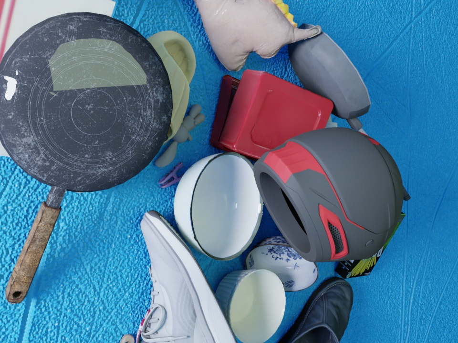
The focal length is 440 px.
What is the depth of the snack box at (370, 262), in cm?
83.8
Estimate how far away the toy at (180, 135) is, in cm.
63.7
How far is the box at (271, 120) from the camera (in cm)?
68.3
